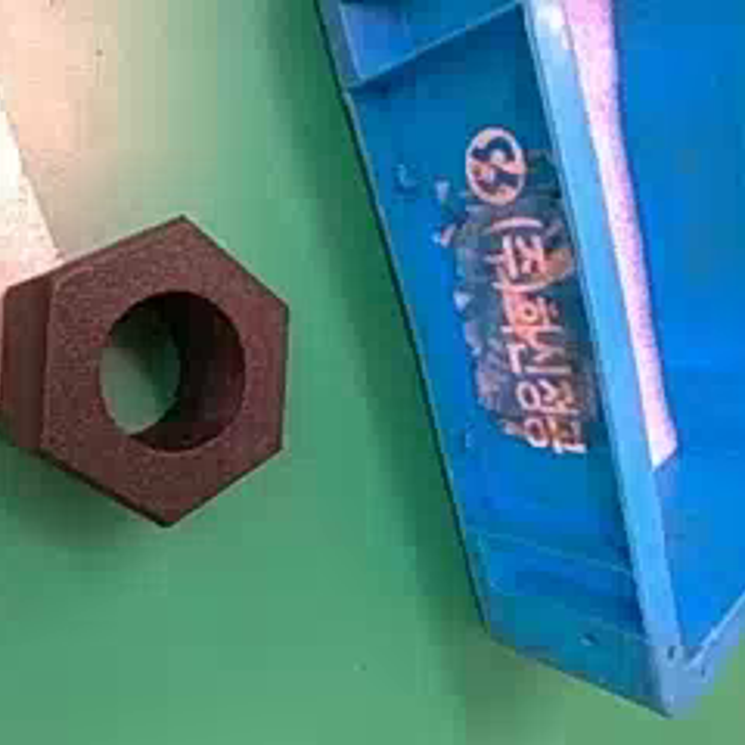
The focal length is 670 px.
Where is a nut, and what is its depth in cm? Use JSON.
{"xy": [72, 374], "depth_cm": 19.1}
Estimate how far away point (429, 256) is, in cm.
31.4
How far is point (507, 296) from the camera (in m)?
0.29
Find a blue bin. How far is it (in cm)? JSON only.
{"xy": [429, 311], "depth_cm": 31.7}
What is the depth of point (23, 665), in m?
0.23
